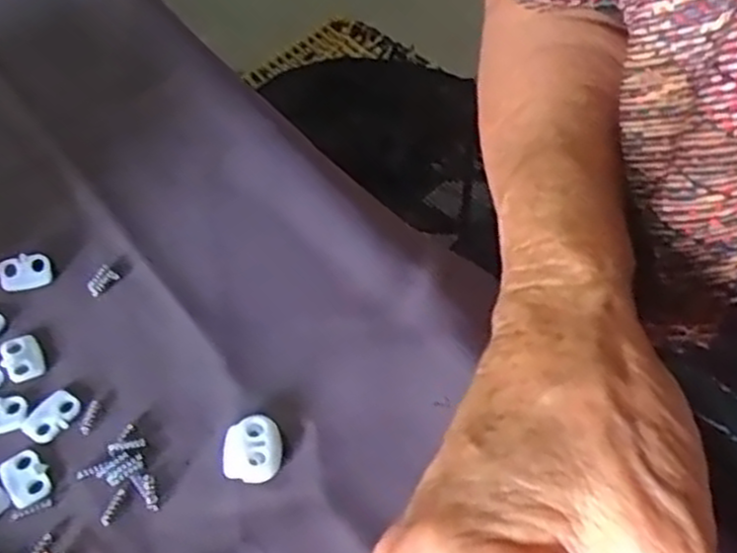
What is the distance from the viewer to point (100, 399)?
27.2 cm

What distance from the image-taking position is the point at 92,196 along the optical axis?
32.7cm

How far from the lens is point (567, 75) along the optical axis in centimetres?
26.4

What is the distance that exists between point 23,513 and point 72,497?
0.60 inches

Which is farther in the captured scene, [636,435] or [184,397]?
[184,397]

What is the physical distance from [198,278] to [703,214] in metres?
0.184

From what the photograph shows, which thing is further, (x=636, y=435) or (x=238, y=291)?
(x=238, y=291)

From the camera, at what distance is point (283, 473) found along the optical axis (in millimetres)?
254

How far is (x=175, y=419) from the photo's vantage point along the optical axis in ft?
0.877

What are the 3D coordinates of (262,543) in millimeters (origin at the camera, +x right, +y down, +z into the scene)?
(-32, 81, 240)

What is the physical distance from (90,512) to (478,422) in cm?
14.2

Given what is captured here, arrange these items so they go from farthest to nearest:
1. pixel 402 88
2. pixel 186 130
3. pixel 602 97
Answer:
pixel 402 88, pixel 186 130, pixel 602 97

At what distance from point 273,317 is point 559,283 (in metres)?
0.134

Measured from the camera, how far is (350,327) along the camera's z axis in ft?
0.951

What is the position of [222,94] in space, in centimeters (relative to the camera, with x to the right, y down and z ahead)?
(-7.0, -8.7, 37.9)

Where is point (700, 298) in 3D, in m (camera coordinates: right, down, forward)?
(0.093, 0.006, 0.221)

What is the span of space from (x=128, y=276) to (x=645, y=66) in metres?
0.198

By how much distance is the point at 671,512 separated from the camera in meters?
0.151

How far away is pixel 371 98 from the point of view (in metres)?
0.771

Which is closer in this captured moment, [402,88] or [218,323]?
[218,323]

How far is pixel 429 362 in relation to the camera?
0.906 feet

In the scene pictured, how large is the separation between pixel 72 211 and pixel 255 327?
94 millimetres

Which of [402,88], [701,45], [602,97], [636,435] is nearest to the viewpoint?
[636,435]
